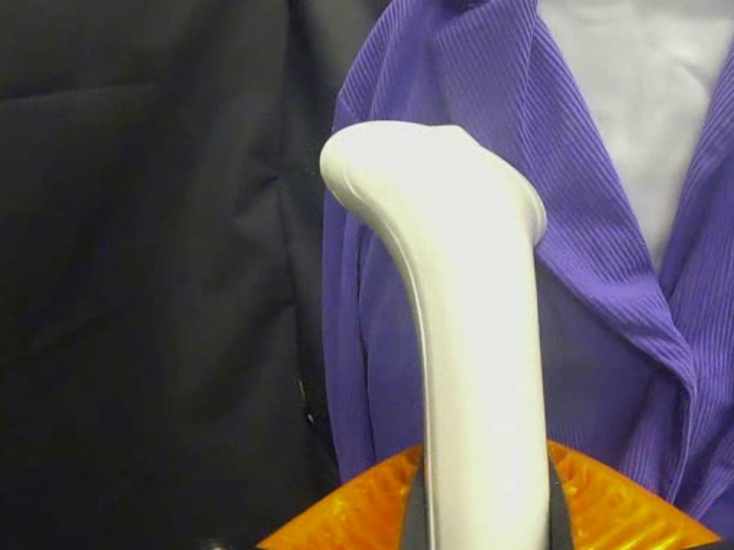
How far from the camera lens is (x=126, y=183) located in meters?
0.62

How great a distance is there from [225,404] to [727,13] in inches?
35.61

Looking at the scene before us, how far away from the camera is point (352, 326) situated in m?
0.29

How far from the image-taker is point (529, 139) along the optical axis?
0.672ft

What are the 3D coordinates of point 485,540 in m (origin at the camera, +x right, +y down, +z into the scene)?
(0.022, 0.069, 0.089)

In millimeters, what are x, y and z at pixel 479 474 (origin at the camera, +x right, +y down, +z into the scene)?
(23, 53, 99)

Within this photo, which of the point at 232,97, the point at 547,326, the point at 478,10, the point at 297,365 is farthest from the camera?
the point at 297,365

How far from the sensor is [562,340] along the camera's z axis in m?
0.22

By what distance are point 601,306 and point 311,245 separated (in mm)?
678

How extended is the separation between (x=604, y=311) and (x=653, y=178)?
3.33 inches

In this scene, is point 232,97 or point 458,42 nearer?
point 458,42

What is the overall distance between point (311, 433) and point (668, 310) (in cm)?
88.7

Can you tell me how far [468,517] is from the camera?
94 mm

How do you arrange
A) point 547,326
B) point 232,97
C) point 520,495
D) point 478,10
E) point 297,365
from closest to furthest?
point 520,495 < point 478,10 < point 547,326 < point 232,97 < point 297,365

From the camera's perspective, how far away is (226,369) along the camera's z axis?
810mm

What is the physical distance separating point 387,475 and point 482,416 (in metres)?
0.04

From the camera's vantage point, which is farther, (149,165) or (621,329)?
(149,165)

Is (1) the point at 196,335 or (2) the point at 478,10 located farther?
(1) the point at 196,335

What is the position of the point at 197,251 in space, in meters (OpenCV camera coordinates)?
(-0.285, -0.040, 0.757)

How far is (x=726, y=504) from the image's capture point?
0.671ft

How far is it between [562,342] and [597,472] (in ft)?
0.41

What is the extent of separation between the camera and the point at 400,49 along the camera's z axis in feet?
0.75

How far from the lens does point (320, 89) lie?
30.31 inches
